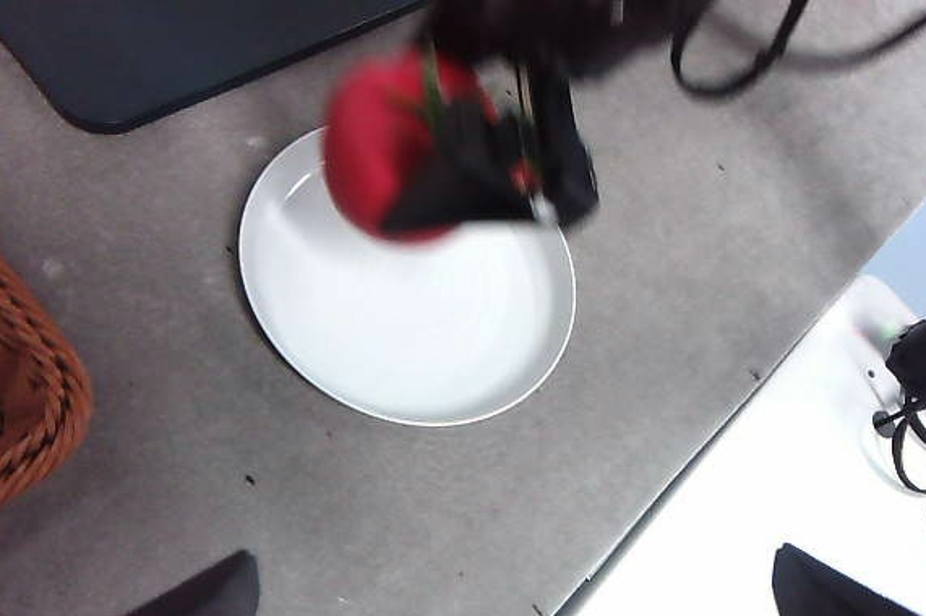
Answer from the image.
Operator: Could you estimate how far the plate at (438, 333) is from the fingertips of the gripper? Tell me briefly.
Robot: 296 mm, roughly.
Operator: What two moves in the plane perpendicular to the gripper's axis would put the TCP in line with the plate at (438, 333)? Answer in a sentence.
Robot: In gripper coordinates, pointing the fingers straight at the plate at (438, 333) calls for a shift of 45 mm left and 43 mm down.
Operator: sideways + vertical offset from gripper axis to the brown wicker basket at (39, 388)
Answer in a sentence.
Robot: Move the gripper 182 mm left and 26 mm down.
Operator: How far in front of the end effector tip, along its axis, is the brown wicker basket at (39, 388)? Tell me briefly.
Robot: Close to 157 mm.
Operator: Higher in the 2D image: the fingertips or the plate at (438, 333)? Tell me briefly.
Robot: The plate at (438, 333) is higher in the 2D image.
